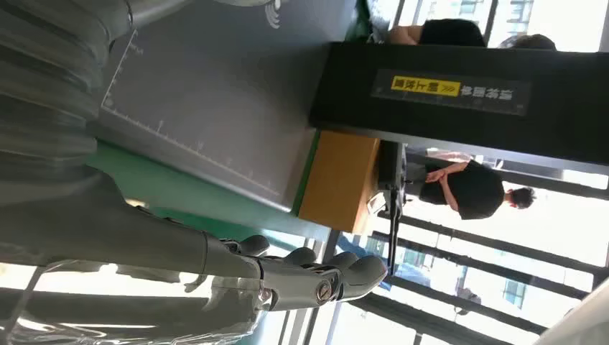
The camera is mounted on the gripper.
I want to know how far the spot at [598, 165] is from the camera. Measure in millimeters. No need to be exact. Answer in JSON.
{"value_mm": 369}
I want to know how far the spot at [442, 262] is from the camera. Measure in millimeters. No need to be exact. Answer in JSON.
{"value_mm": 2991}
I want to know how far the spot at [133, 106] is from the camera. Measure in millimeters. No need to be exact. Answer in JSON.
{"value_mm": 239}
I want to know how far the spot at [478, 226] is from the camera. Measure in millimeters. No need to be exact. Answer in JSON.
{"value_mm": 2957}
I want to know how far the spot at [402, 62] is from the camera. Measure in millimeters. No need to be exact. Answer in JSON.
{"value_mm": 479}
I want to know how far the spot at [406, 77] is from the camera. Measure in millimeters. No need to be exact. Answer in JSON.
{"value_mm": 472}
